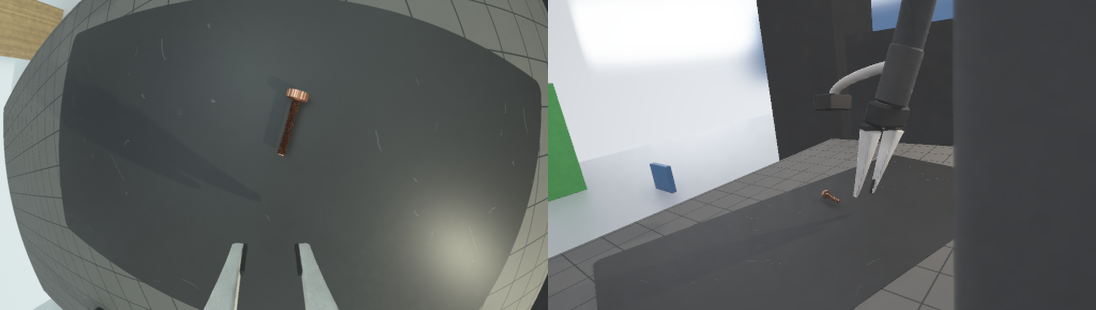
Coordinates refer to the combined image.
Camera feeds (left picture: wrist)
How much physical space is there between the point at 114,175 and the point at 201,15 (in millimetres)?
177

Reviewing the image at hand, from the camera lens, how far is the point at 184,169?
0.16m

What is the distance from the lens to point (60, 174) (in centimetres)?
21.1

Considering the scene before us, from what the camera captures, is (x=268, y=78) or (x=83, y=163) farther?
(x=83, y=163)

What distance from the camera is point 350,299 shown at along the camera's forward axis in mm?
147

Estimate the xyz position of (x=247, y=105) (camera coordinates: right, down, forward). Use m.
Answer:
(-0.019, -0.034, 0.148)

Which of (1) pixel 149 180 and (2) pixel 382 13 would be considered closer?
(2) pixel 382 13

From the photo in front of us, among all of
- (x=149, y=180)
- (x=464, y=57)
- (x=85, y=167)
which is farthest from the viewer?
(x=85, y=167)

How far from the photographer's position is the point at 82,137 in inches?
7.48

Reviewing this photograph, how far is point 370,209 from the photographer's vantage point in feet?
0.46

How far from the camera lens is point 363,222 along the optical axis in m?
0.14

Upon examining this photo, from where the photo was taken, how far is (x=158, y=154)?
166mm

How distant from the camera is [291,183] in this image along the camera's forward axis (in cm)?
14.7

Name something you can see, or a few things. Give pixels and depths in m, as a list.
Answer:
- bolt [296,100]: 0.132 m

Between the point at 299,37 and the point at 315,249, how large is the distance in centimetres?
15.4

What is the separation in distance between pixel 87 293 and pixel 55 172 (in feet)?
0.78

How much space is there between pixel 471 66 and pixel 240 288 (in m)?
0.27

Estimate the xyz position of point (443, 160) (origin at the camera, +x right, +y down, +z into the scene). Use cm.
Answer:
(12.4, 0.4, 12.5)
